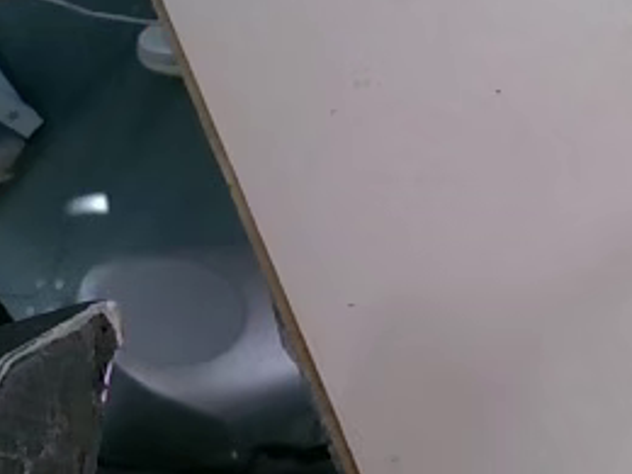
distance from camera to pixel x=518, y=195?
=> The scene depth at pixel x=518, y=195 is 18 cm.
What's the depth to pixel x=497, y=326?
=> Pixel x=497, y=326 sits 17 cm from the camera.
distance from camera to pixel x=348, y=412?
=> In camera coordinates, pixel x=348, y=412 has a depth of 18 cm.
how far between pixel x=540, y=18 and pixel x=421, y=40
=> The distance from pixel x=540, y=18 to pixel x=421, y=40 is 3 cm.
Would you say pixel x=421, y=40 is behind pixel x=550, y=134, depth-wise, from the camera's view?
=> yep
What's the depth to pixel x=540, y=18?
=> The distance between the camera and pixel x=540, y=18 comes out to 20 cm.
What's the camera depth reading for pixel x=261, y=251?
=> The camera is separated from pixel x=261, y=251 by 21 cm.
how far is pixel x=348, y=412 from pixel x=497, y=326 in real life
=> The vector from pixel x=497, y=326 to pixel x=348, y=412 has a length of 3 cm.
